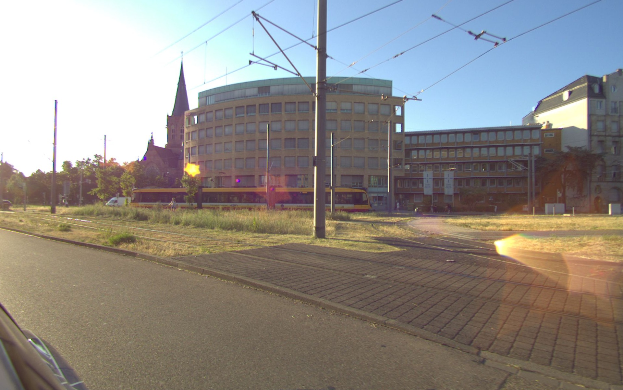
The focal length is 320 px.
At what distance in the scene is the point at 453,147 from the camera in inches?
2614

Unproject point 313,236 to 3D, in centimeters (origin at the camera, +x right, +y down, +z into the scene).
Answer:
(30, 169, 1328)

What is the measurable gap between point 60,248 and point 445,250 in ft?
37.6

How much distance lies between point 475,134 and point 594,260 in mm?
67756

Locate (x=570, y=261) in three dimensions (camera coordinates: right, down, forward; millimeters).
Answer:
(6406, 1594, 7859)

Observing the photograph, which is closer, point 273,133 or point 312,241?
point 312,241

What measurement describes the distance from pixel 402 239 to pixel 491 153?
226ft

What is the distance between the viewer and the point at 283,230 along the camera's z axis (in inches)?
598

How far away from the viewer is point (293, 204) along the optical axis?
139ft

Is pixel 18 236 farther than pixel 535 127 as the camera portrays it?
No

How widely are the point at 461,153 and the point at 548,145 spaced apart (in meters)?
15.5

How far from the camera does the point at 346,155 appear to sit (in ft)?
208

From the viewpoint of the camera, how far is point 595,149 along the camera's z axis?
5726 centimetres

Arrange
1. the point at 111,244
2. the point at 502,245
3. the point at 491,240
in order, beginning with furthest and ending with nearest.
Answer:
the point at 491,240
the point at 502,245
the point at 111,244

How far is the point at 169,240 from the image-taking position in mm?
11535

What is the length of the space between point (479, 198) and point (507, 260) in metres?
53.6

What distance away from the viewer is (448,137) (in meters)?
68.1

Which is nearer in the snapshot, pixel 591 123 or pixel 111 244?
pixel 111 244

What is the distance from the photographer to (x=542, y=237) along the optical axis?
1226 centimetres

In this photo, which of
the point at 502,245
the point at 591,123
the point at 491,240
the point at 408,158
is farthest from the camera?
the point at 408,158

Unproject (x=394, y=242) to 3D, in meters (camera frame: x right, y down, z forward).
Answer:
(3.01, 1.63, 11.08)

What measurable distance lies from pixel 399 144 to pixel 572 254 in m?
69.1

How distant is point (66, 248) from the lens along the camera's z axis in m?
9.71
